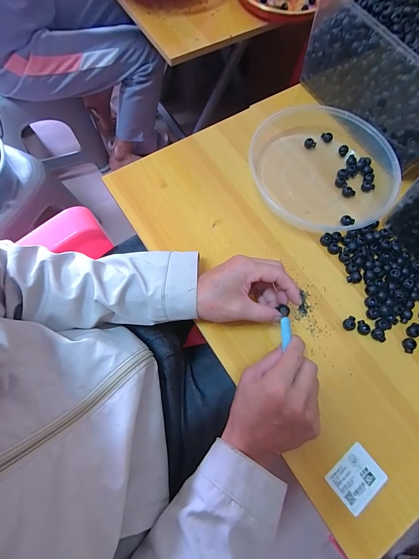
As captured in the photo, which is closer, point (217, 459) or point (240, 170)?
point (217, 459)

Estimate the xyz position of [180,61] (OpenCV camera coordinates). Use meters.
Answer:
(-0.058, -0.445, 0.571)

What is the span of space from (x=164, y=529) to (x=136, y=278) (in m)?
0.254

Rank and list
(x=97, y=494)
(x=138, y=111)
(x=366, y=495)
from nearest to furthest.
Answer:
(x=97, y=494)
(x=366, y=495)
(x=138, y=111)

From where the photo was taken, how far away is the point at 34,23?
0.643 metres

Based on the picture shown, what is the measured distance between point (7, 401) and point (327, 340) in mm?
362

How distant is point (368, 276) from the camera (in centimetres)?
39.9

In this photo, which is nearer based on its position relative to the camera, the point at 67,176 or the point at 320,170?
the point at 320,170

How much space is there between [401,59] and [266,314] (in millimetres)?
408

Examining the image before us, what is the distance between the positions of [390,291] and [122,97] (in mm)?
849

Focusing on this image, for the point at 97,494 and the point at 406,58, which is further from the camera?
the point at 406,58

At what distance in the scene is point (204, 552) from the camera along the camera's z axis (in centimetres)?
25.3

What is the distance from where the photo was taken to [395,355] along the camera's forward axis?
1.222ft

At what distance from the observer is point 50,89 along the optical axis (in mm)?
725

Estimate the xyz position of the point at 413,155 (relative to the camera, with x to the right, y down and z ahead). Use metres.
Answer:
(0.317, -0.192, 0.434)

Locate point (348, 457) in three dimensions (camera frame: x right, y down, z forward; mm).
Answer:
(165, 210, 332)

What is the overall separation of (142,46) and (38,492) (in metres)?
0.892

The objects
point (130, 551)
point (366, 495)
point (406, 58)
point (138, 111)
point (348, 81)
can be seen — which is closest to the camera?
point (130, 551)

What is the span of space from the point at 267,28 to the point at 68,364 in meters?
0.759

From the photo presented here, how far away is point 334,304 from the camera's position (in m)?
0.393

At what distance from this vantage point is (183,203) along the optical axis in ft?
1.431

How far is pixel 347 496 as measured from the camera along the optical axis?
31.8 centimetres

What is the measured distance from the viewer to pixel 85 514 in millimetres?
228
